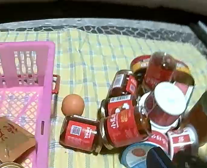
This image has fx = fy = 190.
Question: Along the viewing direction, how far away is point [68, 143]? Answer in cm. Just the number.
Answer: 25.2

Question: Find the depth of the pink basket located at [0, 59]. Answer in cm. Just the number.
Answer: 28.8

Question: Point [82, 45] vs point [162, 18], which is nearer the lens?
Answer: point [82, 45]

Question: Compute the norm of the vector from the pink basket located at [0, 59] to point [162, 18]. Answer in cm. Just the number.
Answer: 108.2

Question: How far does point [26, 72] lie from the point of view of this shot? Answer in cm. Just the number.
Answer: 31.8

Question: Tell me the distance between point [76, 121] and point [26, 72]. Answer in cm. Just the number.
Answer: 13.9

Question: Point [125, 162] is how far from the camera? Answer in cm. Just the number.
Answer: 26.0

